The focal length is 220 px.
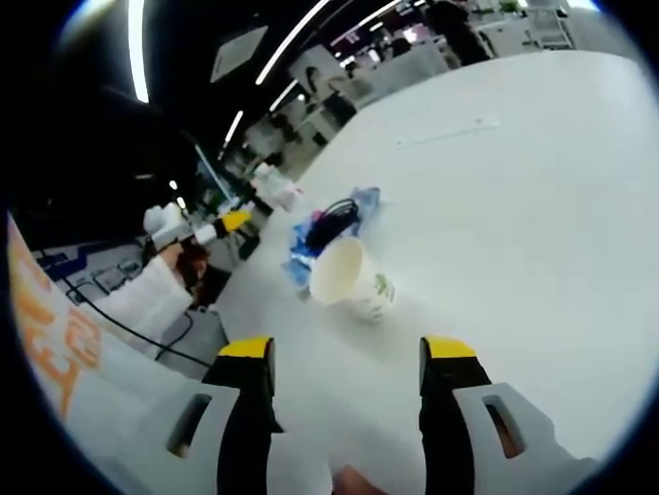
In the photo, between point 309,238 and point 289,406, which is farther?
point 309,238

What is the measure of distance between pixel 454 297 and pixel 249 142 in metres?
5.174

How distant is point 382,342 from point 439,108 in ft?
1.827

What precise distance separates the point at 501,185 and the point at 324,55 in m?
4.705

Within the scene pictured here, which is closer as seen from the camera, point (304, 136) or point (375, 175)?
point (375, 175)

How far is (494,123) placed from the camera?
0.282m

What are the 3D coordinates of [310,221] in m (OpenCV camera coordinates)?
(-0.062, -0.039, 0.427)

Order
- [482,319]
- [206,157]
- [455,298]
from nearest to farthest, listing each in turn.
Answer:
[482,319], [455,298], [206,157]

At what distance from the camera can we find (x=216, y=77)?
2240mm

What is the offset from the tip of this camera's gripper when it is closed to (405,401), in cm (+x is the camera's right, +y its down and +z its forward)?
(4.5, 8.7, 2.2)

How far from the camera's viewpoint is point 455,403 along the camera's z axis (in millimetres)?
47

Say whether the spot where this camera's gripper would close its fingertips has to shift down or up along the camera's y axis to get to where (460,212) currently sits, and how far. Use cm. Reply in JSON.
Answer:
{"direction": "up", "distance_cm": 9.0}

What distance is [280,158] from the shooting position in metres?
4.717

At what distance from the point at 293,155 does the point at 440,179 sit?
197.10 inches

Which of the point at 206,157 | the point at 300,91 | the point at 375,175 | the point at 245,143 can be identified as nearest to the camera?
the point at 375,175

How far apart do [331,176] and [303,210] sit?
0.210m

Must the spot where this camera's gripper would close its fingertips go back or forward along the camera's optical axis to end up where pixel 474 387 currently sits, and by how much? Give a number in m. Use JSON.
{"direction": "back", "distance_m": 0.074}

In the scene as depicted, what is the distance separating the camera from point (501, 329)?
0.444ft

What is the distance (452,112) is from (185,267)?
2.111ft

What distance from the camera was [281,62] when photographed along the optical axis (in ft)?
10.662

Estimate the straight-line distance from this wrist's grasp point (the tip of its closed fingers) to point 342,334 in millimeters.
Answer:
134

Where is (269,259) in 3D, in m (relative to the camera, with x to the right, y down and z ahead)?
(-0.189, 0.047, 0.547)

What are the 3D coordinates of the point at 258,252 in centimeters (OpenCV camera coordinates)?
(-25.4, 3.4, 63.8)

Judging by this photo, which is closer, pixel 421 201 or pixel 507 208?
pixel 507 208

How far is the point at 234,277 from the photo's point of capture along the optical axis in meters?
0.666

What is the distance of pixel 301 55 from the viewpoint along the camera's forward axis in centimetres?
319.8

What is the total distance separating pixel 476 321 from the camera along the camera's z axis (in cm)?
15.7
